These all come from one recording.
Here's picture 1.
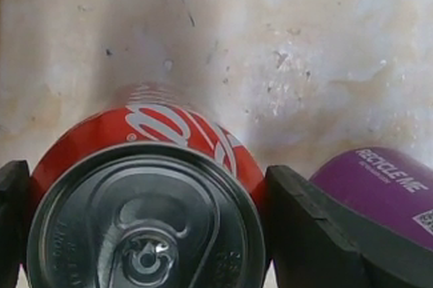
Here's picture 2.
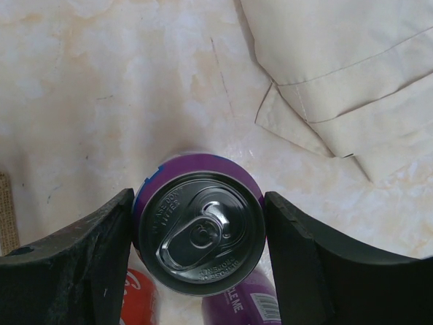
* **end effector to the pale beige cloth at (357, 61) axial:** 11 centimetres
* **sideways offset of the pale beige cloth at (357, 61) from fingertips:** Right by 11 centimetres
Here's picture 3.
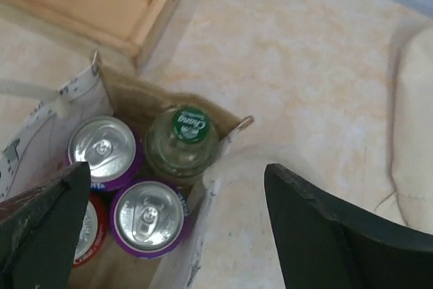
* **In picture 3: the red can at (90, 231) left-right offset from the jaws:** Left by 7 centimetres
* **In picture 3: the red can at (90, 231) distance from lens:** 27 centimetres
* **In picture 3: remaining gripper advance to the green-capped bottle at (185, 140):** 6 centimetres
